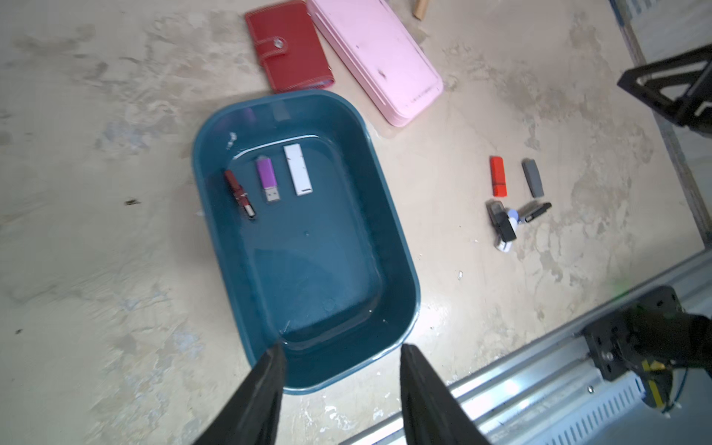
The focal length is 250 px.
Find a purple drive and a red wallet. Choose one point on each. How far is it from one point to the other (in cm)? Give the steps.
Purple drive: at (265, 172), depth ≈ 27.7 cm
Red wallet: at (290, 53), depth ≈ 29.7 cm
Gap across the image ≈ 13.8 cm
Depth gap = 29.7 - 27.7 = 2.0 cm
Straight-line distance = √(gap across the image² + depth gap²) = √(13.8² + 2.0²) = 13.9 cm
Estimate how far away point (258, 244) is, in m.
0.270
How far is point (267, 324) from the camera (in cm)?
25.6
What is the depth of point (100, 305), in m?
0.233
